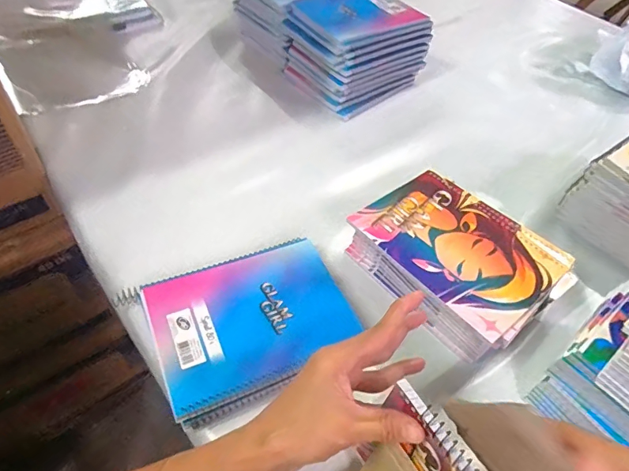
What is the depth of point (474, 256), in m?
0.485
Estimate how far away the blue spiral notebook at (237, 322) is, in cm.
46.0
